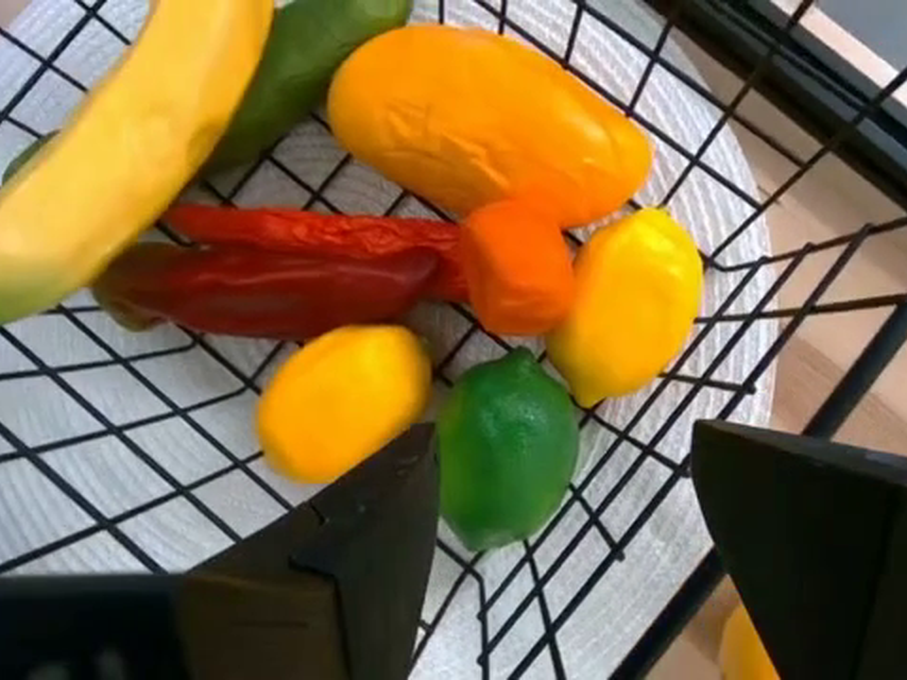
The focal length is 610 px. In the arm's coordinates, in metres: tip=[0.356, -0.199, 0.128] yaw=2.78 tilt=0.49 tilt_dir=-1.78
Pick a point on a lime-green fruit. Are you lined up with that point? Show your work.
Lime-green fruit: at (505, 444)
Going straight down, the gripper lands at: (565, 435)
Gap right in the image ≈ -0.019 m
Gap up in the image ≈ -0.003 m
Image right, in the arm's axes = (cos(yaw), sin(yaw)) = (cos(2.78), sin(2.78)) = (-0.935, 0.354)
Image up, in the arm's axes = (-sin(yaw), cos(yaw)) = (-0.354, -0.935)
Move = gap right * image right + gap up * image up = -0.019 * (-0.935, 0.354) + (-0.003) * (-0.354, -0.935) = (0.019, -0.004) m
Goal = tip + move = (0.356, -0.199) + (0.019, -0.004) = (0.375, -0.203) m
Length of the move = sqrt(0.019^2 + (-0.004)^2) = 0.019 m
Lined up (within 0.02 m)? 0.019 < 0.02, so yes
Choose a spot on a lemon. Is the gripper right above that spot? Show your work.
Lemon: at (630, 301)
Going straight down, the gripper lands at: (565, 435)
Gap right in the image ≈ 0.022 m
Gap up in the image ≈ 0.045 m
Image right, in the arm's axes = (cos(yaw), sin(yaw)) = (cos(2.78), sin(2.78)) = (-0.935, 0.354)
Image up, in the arm's axes = (-sin(yaw), cos(yaw)) = (-0.354, -0.935)
Move = gap right * image right + gap up * image up = 0.022 * (-0.935, 0.354) + 0.045 * (-0.354, -0.935) = (-0.037, -0.034) m
Goal = tip + move = (0.356, -0.199) + (-0.037, -0.034) = (0.319, -0.233) m
Length of the move = sqrt((-0.037)^2 + (-0.034)^2) = 0.050 m
Lined up (within 0.02 m)? 0.050 >= 0.02, so no
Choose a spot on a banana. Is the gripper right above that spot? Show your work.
Banana: at (104, 161)
Going straight down, the gripper lands at: (565, 435)
Gap right in the image ≈ -0.135 m
Gap up in the image ≈ 0.079 m
Image right, in the arm's axes = (cos(yaw), sin(yaw)) = (cos(2.78), sin(2.78)) = (-0.935, 0.354)
Image up, in the arm's axes = (-sin(yaw), cos(yaw)) = (-0.354, -0.935)
Move = gap right * image right + gap up * image up = -0.135 * (-0.935, 0.354) + 0.079 * (-0.354, -0.935) = (0.098, -0.122) m
Goal = tip + move = (0.356, -0.199) + (0.098, -0.122) = (0.454, -0.321) m
Length of the move = sqrt(0.098^2 + (-0.122)^2) = 0.156 m
Lined up (within 0.02 m)? 0.156 >= 0.02, so no
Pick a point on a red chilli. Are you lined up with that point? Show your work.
Red chilli: at (274, 284)
Going straight down, the gripper lands at: (565, 435)
Gap right in the image ≈ -0.101 m
Gap up in the image ≈ 0.052 m
Image right, in the arm's axes = (cos(yaw), sin(yaw)) = (cos(2.78), sin(2.78)) = (-0.935, 0.354)
Image up, in the arm's axes = (-sin(yaw), cos(yaw)) = (-0.354, -0.935)
Move = gap right * image right + gap up * image up = -0.101 * (-0.935, 0.354) + 0.052 * (-0.354, -0.935) = (0.076, -0.084) m
Goal = tip + move = (0.356, -0.199) + (0.076, -0.084) = (0.432, -0.283) m
Length of the move = sqrt(0.076^2 + (-0.084)^2) = 0.113 m
Lined up (within 0.02 m)? 0.113 >= 0.02, so no
